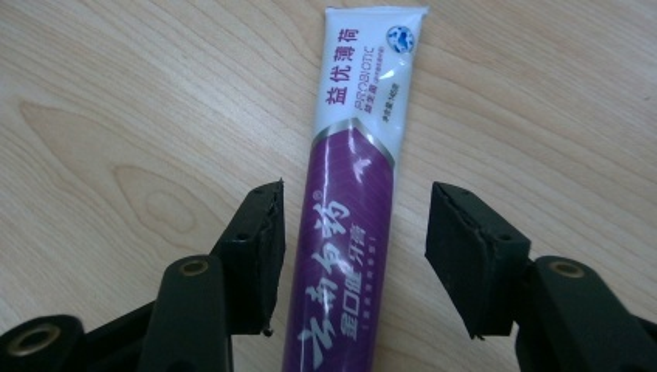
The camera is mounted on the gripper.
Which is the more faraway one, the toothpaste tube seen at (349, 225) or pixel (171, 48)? pixel (171, 48)
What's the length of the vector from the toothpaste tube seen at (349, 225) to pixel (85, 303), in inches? 4.4 inches
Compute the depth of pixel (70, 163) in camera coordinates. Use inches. 5.8 inches
